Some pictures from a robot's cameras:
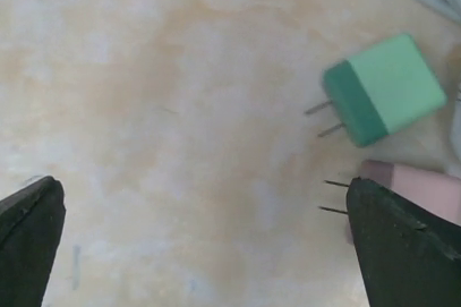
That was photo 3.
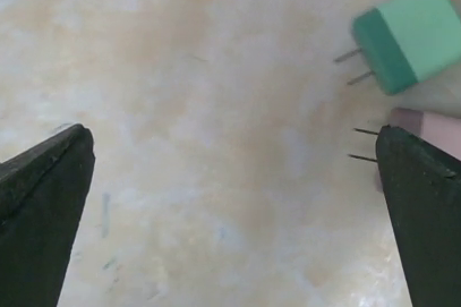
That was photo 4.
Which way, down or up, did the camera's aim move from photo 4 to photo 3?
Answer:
Up
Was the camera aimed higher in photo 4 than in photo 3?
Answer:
No
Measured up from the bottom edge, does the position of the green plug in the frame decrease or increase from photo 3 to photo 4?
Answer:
Increase
